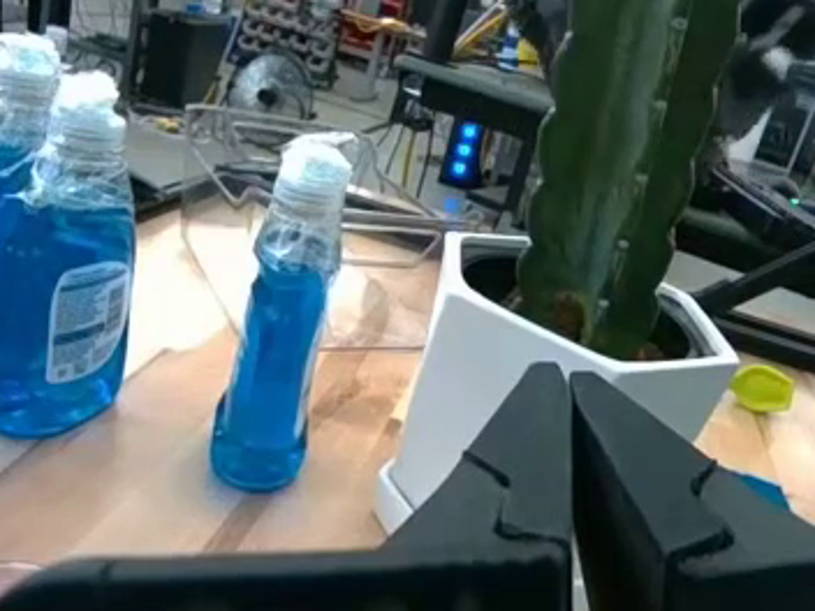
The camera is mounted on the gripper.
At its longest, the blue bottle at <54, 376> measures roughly 17.3 centimetres.
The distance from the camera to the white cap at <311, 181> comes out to 32.2 centimetres.
